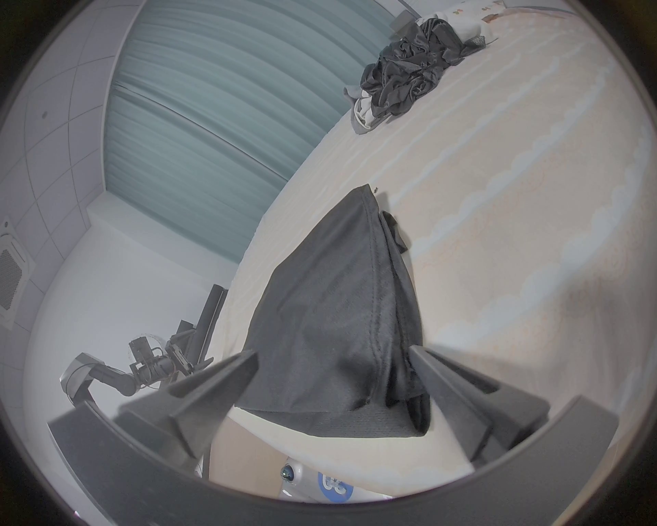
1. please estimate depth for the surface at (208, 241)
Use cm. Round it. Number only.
225
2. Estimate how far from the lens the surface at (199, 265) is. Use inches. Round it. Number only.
86
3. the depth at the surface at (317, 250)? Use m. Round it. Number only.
0.23
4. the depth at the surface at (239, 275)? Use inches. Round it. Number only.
39
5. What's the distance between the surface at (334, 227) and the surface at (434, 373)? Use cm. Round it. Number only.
18
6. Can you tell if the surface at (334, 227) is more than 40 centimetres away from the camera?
no
